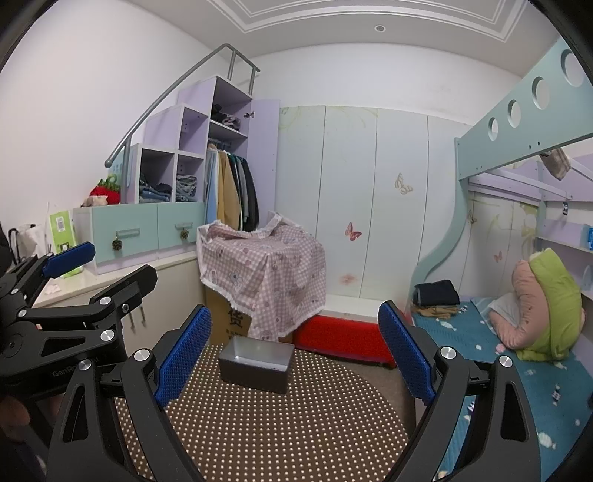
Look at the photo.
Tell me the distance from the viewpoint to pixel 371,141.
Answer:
4.9 feet.
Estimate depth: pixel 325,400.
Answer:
1.2 feet.
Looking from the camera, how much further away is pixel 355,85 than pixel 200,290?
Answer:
0.7 feet.
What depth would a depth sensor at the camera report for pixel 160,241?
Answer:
3.5 feet.
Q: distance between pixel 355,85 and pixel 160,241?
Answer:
5.9 feet.
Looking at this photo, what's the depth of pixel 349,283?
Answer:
5.7 feet.
